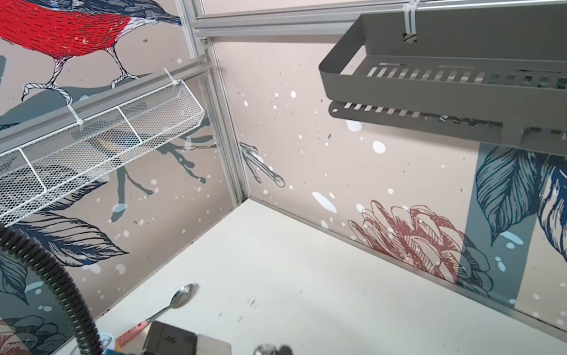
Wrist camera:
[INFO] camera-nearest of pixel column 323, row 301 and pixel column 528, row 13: pixel column 528, row 13
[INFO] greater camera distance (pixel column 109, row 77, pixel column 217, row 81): pixel column 217, row 81
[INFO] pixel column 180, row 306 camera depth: 62.3cm
